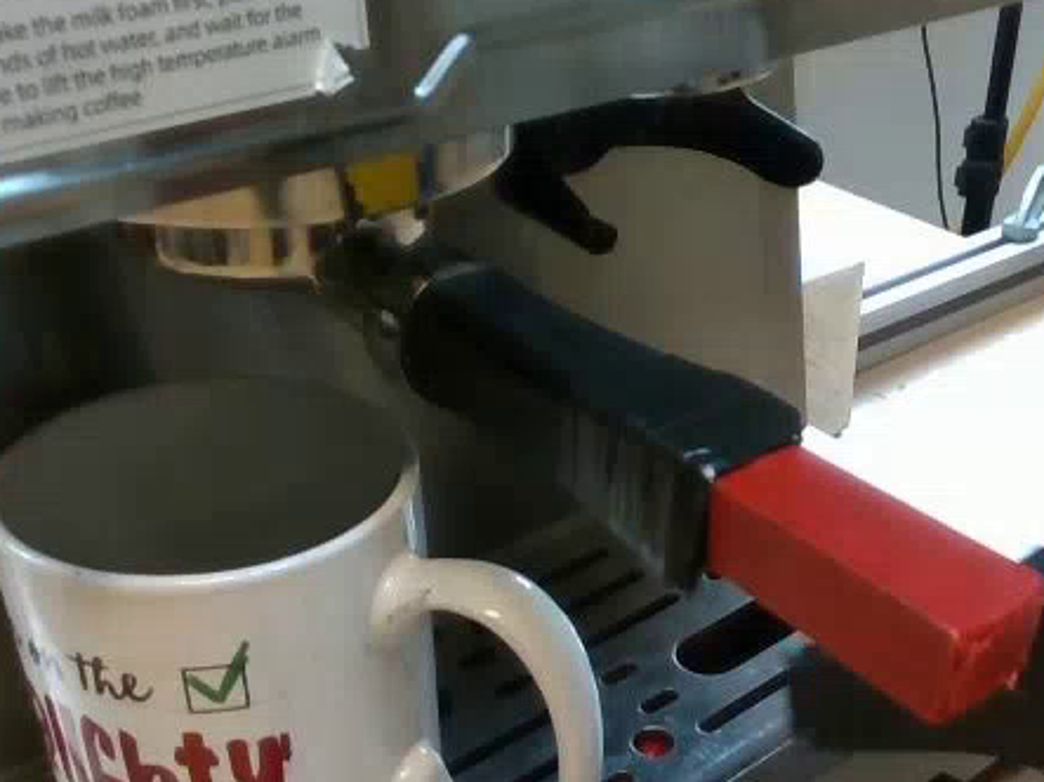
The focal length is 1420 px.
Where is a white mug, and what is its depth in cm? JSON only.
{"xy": [222, 594], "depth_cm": 25.2}
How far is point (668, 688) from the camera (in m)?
0.38
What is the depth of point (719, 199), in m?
0.43
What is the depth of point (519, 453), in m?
0.23
